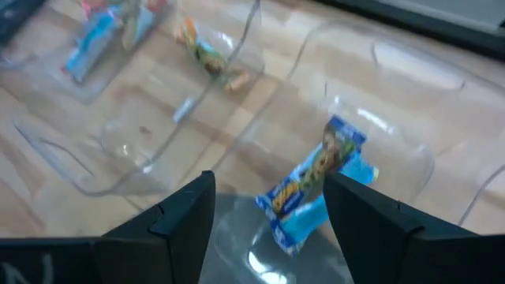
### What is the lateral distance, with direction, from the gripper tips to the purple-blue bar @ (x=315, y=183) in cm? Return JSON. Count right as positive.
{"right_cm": 5.4}

